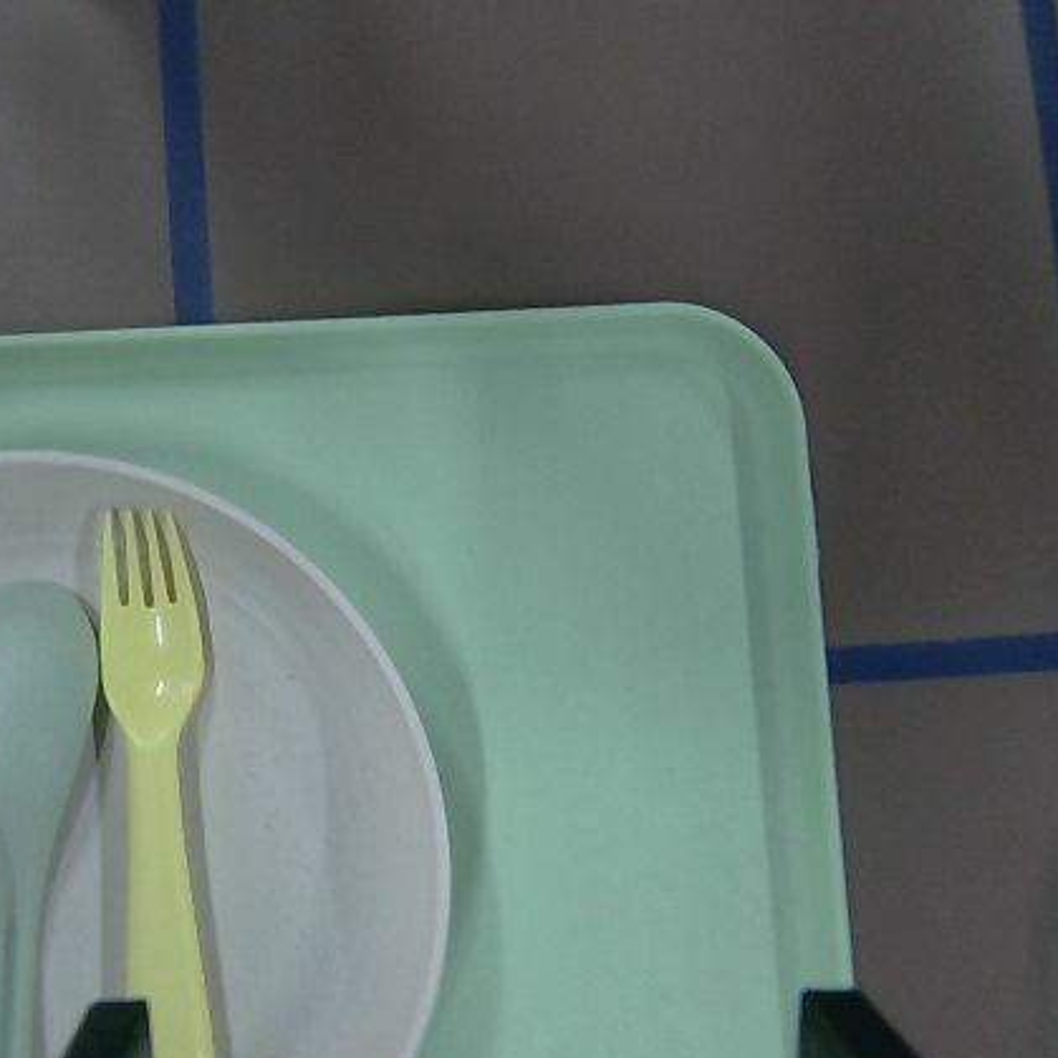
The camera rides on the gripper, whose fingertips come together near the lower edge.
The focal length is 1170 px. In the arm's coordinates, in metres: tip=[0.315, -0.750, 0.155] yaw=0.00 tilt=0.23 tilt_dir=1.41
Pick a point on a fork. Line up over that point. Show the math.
Fork: pixel (167, 885)
Where the gripper would land: (419, 913)
Offset right in the picture: about -0.061 m
Offset up in the picture: about 0.007 m
Picture right, in the arm's axes = (cos(yaw), sin(yaw)) = (cos(0.00), sin(0.00)) = (1.000, 0.000)
Picture up, in the arm's axes = (-sin(yaw), cos(yaw)) = (0.000, 1.000)
Move = offset right * picture right + offset up * picture up = -0.061 * (1.000, 0.000) + 0.007 * (0.000, 1.000) = (-0.061, 0.007) m
New position = tip + move = (0.315, -0.750) + (-0.061, 0.007) = (0.254, -0.743) m
Distance to move = sqrt((-0.061)^2 + 0.007^2) = 0.061 m
Lined up to begin with (within 0.02 m)? 0.061 >= 0.02, so no
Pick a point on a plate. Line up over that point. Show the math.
Plate: pixel (329, 837)
Where the gripper would land: (419, 913)
Offset right in the picture: about -0.021 m
Offset up in the picture: about 0.017 m
Picture right, in the arm's axes = (cos(yaw), sin(yaw)) = (cos(0.00), sin(0.00)) = (1.000, 0.000)
Picture up, in the arm's axes = (-sin(yaw), cos(yaw)) = (0.000, 1.000)
Move = offset right * picture right + offset up * picture up = -0.021 * (1.000, 0.000) + 0.017 * (0.000, 1.000) = (-0.021, 0.017) m
New position = tip + move = (0.315, -0.750) + (-0.021, 0.017) = (0.294, -0.733) m
Distance to move = sqrt((-0.021)^2 + 0.017^2) = 0.027 m
Lined up to begin with (within 0.02 m)? 0.027 >= 0.02, so no
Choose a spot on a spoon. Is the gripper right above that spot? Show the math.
Spoon: pixel (11, 761)
Where the gripper would land: (419, 913)
Offset right in the picture: about -0.097 m
Offset up in the picture: about 0.038 m
Picture right, in the arm's axes = (cos(yaw), sin(yaw)) = (cos(0.00), sin(0.00)) = (1.000, 0.000)
Picture up, in the arm's axes = (-sin(yaw), cos(yaw)) = (0.000, 1.000)
Move = offset right * picture right + offset up * picture up = -0.097 * (1.000, 0.000) + 0.038 * (0.000, 1.000) = (-0.097, 0.038) m
New position = tip + move = (0.315, -0.750) + (-0.097, 0.038) = (0.218, -0.712) m
Distance to move = sqrt((-0.097)^2 + 0.038^2) = 0.104 m
Lined up (within 0.02 m)? 0.104 >= 0.02, so no
